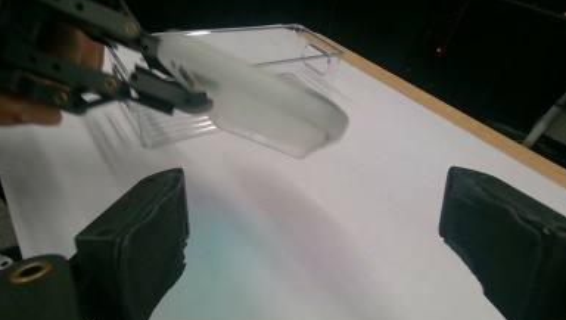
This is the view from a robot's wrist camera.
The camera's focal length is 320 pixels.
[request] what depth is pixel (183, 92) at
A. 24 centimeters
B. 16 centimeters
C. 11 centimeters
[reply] B
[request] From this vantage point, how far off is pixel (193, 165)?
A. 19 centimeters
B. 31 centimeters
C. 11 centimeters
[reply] B
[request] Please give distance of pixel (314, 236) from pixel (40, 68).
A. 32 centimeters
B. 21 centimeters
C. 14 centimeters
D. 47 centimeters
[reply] B
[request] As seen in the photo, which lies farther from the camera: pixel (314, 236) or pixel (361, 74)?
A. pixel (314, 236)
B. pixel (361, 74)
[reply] B
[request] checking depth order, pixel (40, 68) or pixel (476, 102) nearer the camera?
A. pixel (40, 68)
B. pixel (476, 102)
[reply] A
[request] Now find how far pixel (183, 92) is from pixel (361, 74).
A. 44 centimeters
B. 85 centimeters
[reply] A
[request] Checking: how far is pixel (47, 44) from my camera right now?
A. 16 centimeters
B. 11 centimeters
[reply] A
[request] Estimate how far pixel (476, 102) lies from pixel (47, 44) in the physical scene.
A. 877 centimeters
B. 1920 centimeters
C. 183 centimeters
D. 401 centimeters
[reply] C
